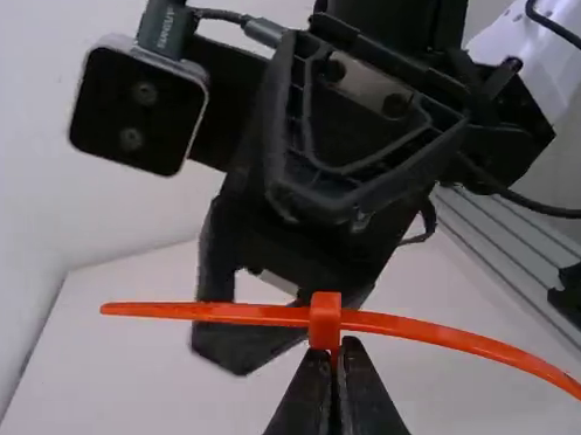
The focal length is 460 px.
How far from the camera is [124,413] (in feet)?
1.872

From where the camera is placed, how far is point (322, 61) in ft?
0.449

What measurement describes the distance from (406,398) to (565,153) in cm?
81.2

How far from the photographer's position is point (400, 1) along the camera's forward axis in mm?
208

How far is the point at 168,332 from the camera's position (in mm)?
688

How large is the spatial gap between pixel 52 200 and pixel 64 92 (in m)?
0.199

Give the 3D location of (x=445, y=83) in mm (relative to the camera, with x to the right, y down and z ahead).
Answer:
(55, -47, 156)

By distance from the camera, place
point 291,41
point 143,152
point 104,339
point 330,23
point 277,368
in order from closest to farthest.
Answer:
point 291,41
point 330,23
point 143,152
point 277,368
point 104,339

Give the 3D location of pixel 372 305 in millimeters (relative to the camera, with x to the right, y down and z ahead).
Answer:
(117, 126, 648)

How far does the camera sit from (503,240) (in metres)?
0.664

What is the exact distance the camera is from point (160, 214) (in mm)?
912

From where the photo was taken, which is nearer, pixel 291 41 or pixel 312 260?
pixel 291 41

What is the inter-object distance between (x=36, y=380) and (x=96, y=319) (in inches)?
4.74

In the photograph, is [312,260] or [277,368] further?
[277,368]

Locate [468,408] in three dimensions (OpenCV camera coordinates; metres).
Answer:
(0.188, 0.202, 0.472)

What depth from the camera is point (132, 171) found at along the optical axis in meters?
0.863

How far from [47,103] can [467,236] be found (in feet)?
2.372

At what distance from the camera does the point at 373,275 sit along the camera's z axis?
0.169 m

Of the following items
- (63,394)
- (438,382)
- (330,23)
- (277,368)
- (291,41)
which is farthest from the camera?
(63,394)

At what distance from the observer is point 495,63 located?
0.254 meters

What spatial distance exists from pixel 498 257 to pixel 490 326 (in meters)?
0.122

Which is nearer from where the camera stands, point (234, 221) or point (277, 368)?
point (234, 221)
